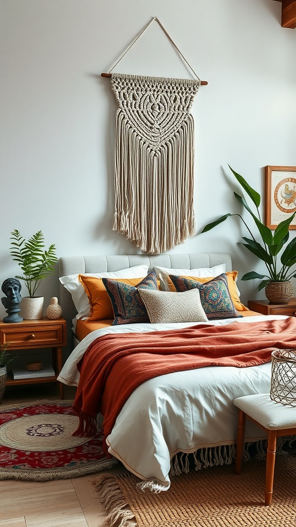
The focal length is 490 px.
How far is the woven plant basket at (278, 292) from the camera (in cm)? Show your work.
Edges: (264, 292), (293, 292)
Physical span ≈ 25.4 cm
Span in the image = 293 - 264 = 29 px
Distance = focal length * physical span / span in the image = 490 * 25.4 / 29 = 429.2 cm
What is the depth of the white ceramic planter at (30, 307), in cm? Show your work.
Edges: (32, 297), (32, 320)
Physical span ≈ 17.7 cm
Span in the image = 320 - 297 = 23 px
Distance = focal length * physical span / span in the image = 490 * 17.7 / 23 = 377.1 cm
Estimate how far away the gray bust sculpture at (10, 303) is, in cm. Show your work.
Edges: (10, 277), (12, 322)
Physical span ≈ 34.0 cm
Span in the image = sqrt((12 - 10)^2 + (322 - 277)^2) = 45 px
Distance = focal length * physical span / span in the image = 490 * 34.0 / 45 = 370.2 cm
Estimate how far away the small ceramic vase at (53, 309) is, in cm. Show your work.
Edges: (53, 297), (53, 319)
Physical span ≈ 17.6 cm
Span in the image = 319 - 297 = 22 px
Distance = focal length * physical span / span in the image = 490 * 17.6 / 22 = 392.0 cm
